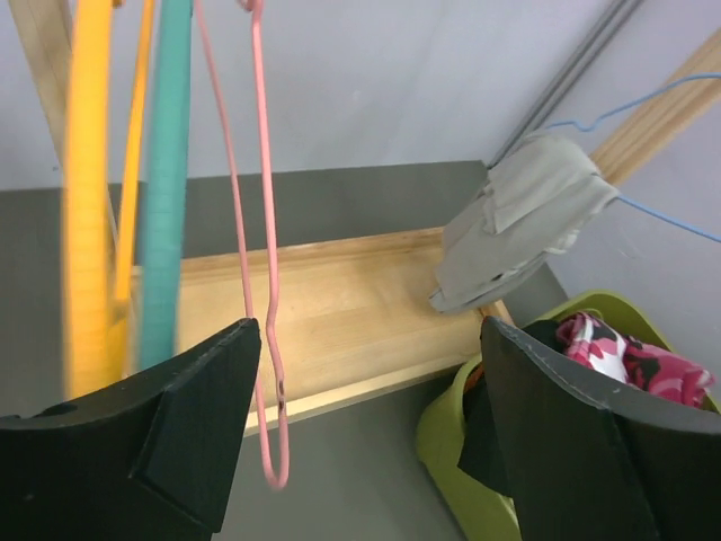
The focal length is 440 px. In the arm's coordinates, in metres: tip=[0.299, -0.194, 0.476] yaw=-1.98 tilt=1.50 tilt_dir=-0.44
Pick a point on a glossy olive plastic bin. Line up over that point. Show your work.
Glossy olive plastic bin: pixel (484, 513)
Where the gripper would land: (242, 508)
Offset right in the image ~ 0.250 m
Offset up in the image ~ -0.007 m
Image right, in the arm's axes = (cos(yaw), sin(yaw)) = (cos(-1.98), sin(-1.98)) = (-0.398, -0.917)
Image up, in the arm's axes = (-sin(yaw), cos(yaw)) = (0.917, -0.398)
Move = offset right * image right + offset up * image up = 0.250 * (-0.398, -0.917) + (-0.007) * (0.917, -0.398) = (-0.106, -0.226) m
Goal = tip + move = (0.299, -0.194) + (-0.106, -0.226) = (0.193, -0.420) m
Length of the move = sqrt((-0.106)**2 + (-0.226)**2) = 0.250 m
Lined up already (within 0.02 m)? 0.250 >= 0.02, so no
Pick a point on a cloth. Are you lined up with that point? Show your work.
Cloth: pixel (544, 191)
Where the gripper would land: (242, 508)
Offset right in the image ~ 0.254 m
Offset up in the image ~ 0.289 m
Image right, in the arm's axes = (cos(yaw), sin(yaw)) = (cos(-1.98), sin(-1.98)) = (-0.398, -0.917)
Image up, in the arm's axes = (-sin(yaw), cos(yaw)) = (0.917, -0.398)
Move = offset right * image right + offset up * image up = 0.254 * (-0.398, -0.917) + 0.289 * (0.917, -0.398) = (0.164, -0.348) m
Goal = tip + move = (0.299, -0.194) + (0.164, -0.348) = (0.463, -0.542) m
Length of the move = sqrt(0.164**2 + (-0.348)**2) = 0.385 m
Lined up (within 0.02 m)? 0.385 >= 0.02, so no
